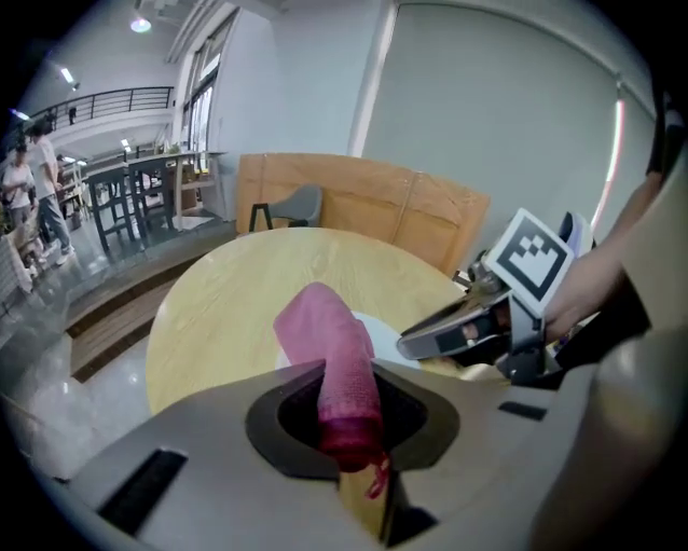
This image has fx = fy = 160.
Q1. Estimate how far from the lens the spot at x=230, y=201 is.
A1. I'd say 150.4 cm.

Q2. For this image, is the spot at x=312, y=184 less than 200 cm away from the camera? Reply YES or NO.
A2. YES

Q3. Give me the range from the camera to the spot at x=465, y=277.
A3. Maybe 105.1 cm.

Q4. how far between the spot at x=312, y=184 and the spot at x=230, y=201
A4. 116.1 cm

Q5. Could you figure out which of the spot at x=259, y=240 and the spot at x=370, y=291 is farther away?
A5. The spot at x=259, y=240 is further away.

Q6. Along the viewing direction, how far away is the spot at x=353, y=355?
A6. Roughly 8.9 cm from the viewpoint.

